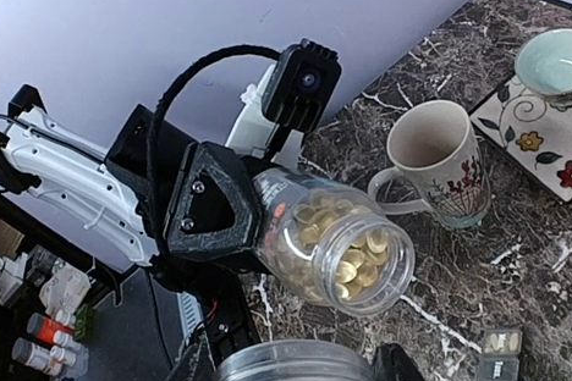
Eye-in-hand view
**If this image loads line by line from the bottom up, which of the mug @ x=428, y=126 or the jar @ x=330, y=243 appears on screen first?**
the jar

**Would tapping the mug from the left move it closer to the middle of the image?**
no

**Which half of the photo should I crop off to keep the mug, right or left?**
left

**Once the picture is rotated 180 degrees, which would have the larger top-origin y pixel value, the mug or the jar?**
the mug

